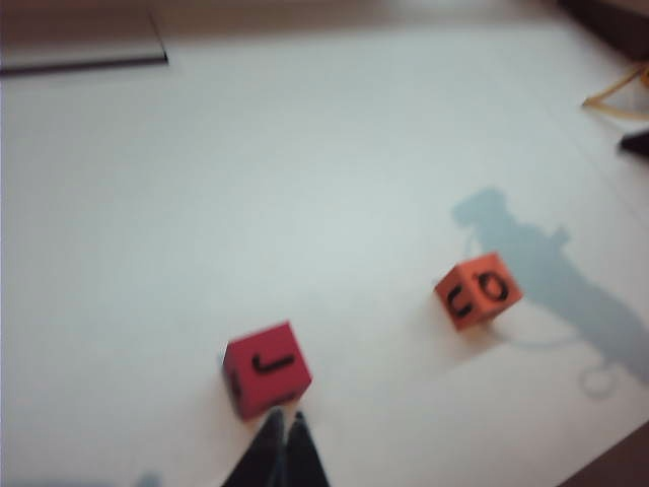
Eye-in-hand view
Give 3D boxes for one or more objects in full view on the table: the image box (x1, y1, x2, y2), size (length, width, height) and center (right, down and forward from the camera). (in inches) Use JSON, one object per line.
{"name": "red letter cube", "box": [435, 253, 522, 330], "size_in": [2.2, 2.2, 2.0], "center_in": [6.0, 2.1, 18.4]}

